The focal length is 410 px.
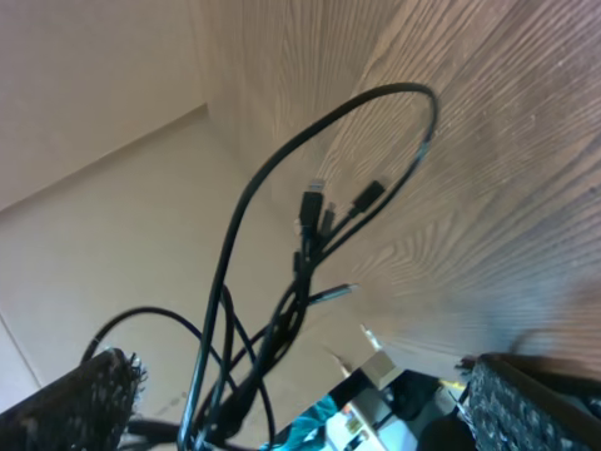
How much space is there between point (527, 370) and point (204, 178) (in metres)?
0.84

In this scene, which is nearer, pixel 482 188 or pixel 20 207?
pixel 482 188

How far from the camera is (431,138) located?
369 mm

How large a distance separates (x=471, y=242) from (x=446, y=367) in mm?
363

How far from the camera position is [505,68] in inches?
10.39

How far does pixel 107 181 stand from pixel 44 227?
184mm

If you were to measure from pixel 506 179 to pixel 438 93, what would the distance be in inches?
3.49

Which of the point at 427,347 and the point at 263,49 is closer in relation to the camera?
the point at 263,49

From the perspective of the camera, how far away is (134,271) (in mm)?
996

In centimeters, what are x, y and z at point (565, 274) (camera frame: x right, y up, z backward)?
(21.8, -4.1, -32.8)

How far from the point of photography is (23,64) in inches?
24.39

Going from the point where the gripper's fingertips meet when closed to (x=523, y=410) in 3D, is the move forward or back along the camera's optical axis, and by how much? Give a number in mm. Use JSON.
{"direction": "back", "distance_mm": 19}

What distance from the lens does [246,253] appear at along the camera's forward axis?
103.4 cm

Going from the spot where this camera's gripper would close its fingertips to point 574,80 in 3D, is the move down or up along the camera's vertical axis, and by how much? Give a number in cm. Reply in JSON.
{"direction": "up", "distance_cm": 11.9}

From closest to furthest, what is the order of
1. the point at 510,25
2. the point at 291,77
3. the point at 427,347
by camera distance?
the point at 510,25 < the point at 291,77 < the point at 427,347

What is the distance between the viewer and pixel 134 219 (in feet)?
3.36

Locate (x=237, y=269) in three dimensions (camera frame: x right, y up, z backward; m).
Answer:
(-0.157, -0.111, -1.022)

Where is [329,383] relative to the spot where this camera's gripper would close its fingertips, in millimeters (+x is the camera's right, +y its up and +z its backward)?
(70, -351, -893)

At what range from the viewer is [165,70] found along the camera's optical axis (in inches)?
32.63

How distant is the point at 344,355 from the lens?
1.01m

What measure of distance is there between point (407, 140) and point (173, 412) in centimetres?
83.5

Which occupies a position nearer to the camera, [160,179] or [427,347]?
[427,347]

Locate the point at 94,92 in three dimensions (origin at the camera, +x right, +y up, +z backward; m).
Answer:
(-0.386, 0.250, -0.765)

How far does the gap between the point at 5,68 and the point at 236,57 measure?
1.121 ft

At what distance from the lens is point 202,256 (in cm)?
102.0

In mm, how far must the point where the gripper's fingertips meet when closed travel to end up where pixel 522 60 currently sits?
250

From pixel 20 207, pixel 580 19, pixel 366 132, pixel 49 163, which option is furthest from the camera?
pixel 20 207
